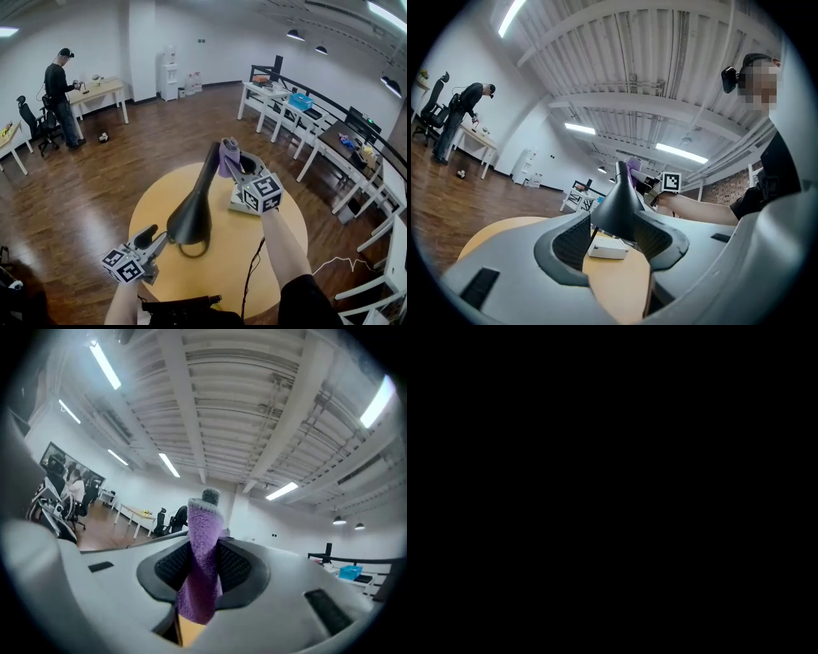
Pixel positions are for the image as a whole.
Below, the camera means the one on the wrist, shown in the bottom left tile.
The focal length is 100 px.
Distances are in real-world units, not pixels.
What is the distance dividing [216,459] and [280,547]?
3782 millimetres

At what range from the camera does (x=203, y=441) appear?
2187 millimetres

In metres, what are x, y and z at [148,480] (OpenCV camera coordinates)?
(-2.655, -0.406, 4.166)

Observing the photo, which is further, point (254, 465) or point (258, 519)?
point (258, 519)

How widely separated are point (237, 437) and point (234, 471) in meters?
1.28

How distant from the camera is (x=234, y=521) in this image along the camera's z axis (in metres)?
3.01

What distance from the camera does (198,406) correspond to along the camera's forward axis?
1.40 metres

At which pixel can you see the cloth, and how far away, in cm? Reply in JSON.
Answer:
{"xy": [203, 532], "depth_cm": 8.3}

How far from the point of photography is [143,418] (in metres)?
1.85

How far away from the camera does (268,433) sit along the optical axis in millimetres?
1426

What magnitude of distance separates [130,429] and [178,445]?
141.2 cm

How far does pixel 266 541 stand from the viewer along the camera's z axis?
274.8 centimetres

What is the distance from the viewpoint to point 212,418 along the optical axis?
1.58 metres

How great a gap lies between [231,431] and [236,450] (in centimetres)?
56.5

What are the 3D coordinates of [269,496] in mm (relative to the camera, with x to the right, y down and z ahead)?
(1801, 203, 2332)

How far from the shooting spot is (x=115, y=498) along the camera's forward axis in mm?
4090

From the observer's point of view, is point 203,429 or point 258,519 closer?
point 203,429

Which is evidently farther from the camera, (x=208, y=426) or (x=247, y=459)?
(x=247, y=459)
